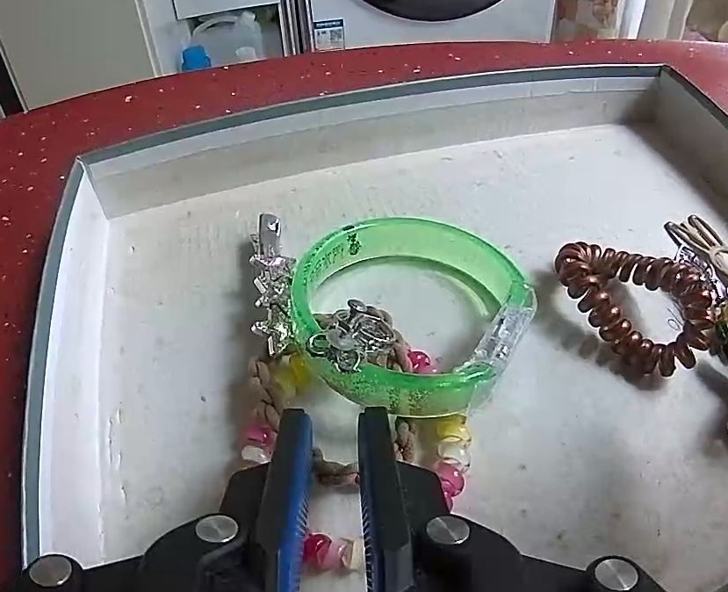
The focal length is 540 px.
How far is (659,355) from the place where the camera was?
15.6 cm

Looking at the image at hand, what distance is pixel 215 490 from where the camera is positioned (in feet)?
0.478

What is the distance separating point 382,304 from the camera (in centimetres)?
18.5

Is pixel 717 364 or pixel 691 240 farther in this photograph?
pixel 691 240

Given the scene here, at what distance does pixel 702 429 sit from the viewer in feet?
0.487

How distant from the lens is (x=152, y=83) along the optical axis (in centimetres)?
30.5

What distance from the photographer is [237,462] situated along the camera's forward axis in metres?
0.151

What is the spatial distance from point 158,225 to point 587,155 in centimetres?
19.9

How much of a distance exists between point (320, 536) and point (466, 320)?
0.283 ft

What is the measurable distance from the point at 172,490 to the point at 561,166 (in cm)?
20.7

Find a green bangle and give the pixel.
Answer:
(411, 300)

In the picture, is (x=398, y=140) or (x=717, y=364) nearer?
(x=717, y=364)

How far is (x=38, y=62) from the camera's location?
72.7 cm

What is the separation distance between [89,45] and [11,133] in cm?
57.7

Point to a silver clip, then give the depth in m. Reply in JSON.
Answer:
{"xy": [270, 283], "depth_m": 0.176}

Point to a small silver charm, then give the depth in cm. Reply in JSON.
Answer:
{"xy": [354, 340], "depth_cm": 14.9}

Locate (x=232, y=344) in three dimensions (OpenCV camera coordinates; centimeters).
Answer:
(-4.4, 1.7, 17.8)

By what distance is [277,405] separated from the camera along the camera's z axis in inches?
6.00

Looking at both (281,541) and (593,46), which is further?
(593,46)

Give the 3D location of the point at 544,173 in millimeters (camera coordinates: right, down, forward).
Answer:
(81, -54, 229)
